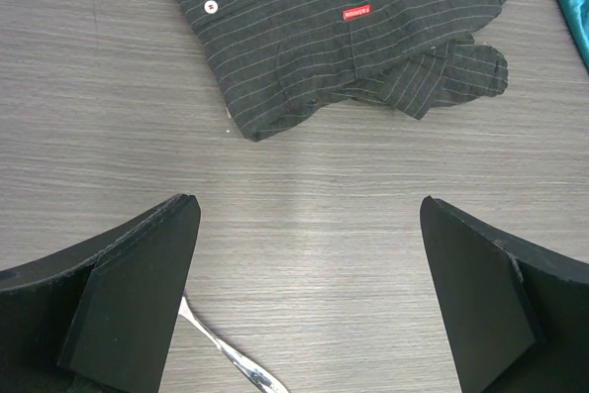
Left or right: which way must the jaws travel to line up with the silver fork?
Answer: Left
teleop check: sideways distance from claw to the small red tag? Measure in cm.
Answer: Right: 4.4 cm
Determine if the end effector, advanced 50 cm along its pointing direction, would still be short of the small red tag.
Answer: No
